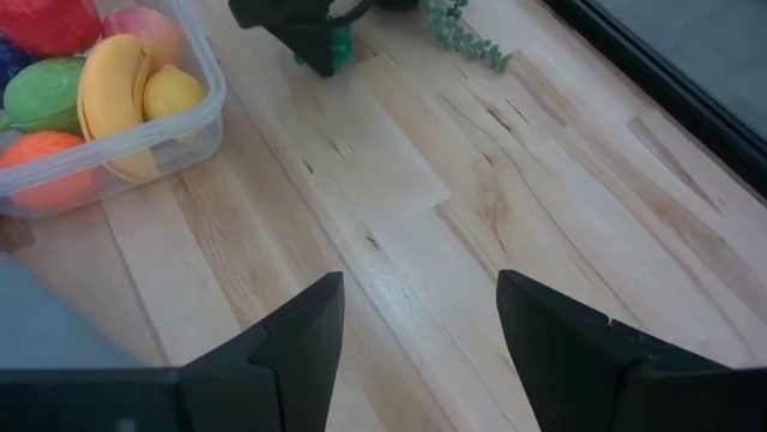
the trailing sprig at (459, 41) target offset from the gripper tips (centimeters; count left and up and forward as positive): -5.8, 8.3, 29.8
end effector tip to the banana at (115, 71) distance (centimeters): 25.1
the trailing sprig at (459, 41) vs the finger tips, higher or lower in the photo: higher
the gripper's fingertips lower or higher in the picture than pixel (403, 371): higher
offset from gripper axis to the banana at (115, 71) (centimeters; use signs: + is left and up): 18.1, 5.7
